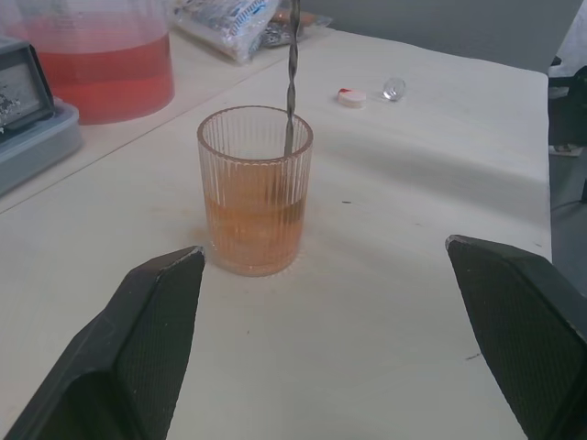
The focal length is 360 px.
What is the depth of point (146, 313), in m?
0.07
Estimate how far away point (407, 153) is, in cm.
38.0
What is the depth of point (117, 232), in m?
0.27
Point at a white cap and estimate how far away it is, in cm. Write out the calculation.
Position in the image: (351, 98)
Opposite edges: (337, 96), (365, 100)
Size in pixels = √((365 − 337)² + (100 − 96)²) = 28 px
True size ≈ 3.6 cm
Depth = focal length × true size / size in pixels = 360 × 3.6 / 28 = 46.3 cm
